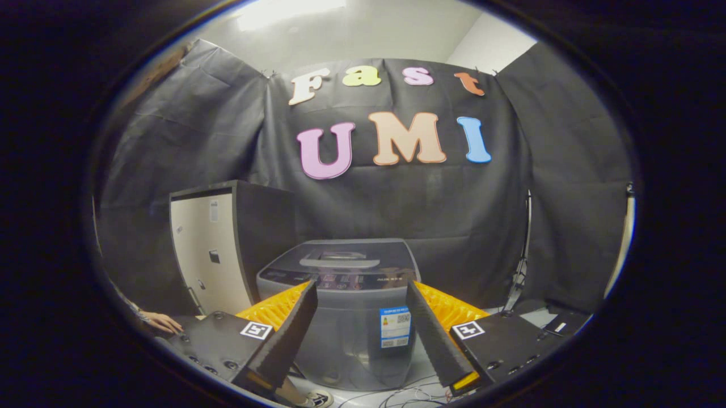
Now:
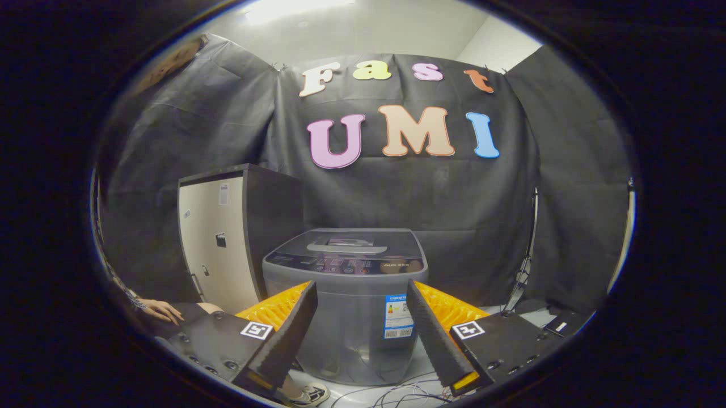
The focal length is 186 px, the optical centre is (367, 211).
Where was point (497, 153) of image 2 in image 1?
[489, 157]
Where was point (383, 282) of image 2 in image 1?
[376, 296]
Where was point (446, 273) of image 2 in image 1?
[440, 280]
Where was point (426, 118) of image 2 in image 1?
[416, 124]
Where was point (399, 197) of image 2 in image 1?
[391, 206]
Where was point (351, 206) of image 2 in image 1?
[344, 216]
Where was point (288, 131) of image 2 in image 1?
[279, 141]
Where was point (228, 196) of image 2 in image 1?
[219, 213]
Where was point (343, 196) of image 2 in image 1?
[335, 206]
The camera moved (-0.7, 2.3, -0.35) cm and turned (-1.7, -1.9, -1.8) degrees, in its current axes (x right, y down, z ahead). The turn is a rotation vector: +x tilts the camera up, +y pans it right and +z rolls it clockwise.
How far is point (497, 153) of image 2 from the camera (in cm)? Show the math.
In image 1: (489, 157)
Lens distortion: too large to triangulate
Depth ≈ 70.4 cm
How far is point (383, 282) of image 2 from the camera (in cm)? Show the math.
In image 1: (376, 296)
Lens distortion: too large to triangulate
Depth ≈ 32.7 cm
